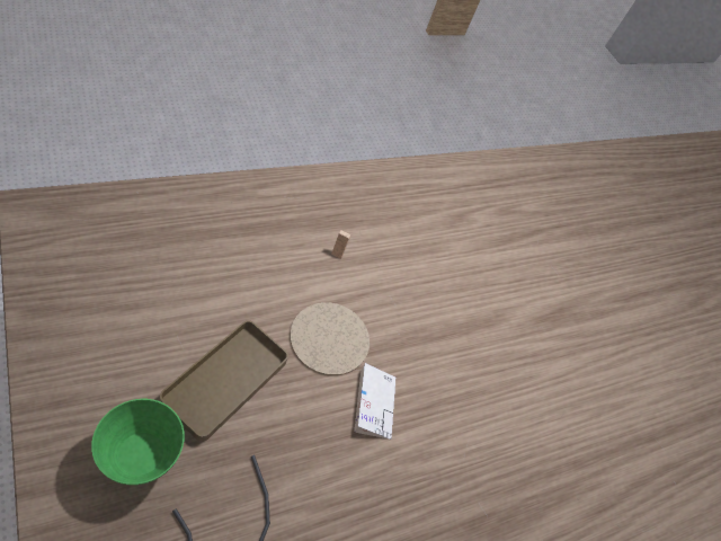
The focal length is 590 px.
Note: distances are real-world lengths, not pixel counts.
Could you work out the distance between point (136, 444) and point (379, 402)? 28cm
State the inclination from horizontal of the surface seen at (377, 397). 24°
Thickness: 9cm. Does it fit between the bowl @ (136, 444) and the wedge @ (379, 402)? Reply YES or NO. YES
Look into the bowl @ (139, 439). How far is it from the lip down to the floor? 4cm
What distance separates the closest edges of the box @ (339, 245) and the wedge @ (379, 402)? 17cm
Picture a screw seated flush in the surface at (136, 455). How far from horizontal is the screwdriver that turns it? 90°
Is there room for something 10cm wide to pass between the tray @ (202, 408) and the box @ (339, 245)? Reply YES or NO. YES
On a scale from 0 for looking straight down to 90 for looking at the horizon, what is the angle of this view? 38°
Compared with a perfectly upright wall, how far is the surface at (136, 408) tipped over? 18°
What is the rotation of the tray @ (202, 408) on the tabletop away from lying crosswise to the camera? 52°
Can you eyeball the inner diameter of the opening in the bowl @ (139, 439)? 8cm
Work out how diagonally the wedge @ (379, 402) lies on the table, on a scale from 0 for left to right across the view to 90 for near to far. 84°
